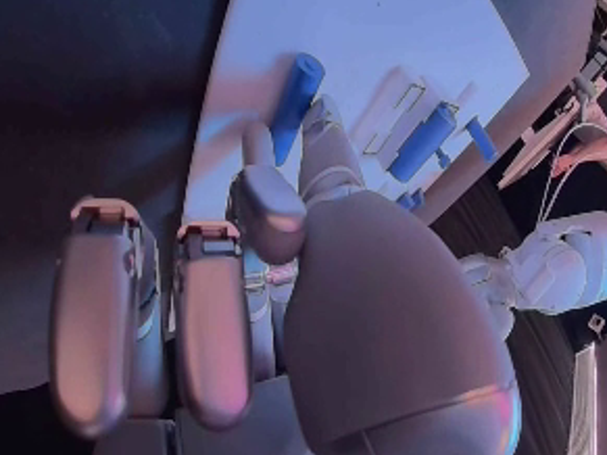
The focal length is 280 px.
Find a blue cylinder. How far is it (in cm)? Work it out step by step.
Location: (424, 140)
Endpoints: (393, 173), (453, 112)
Size in pixels = √((453 - 393)² + (173 - 112)²) = 86 px
Real size ≈ 6.1 cm
Depth = focal length · real size / size in pixels = 280 · 6.1 / 86 = 19.9 cm
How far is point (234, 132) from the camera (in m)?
0.14
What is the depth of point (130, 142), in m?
0.11
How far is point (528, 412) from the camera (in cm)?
128.6
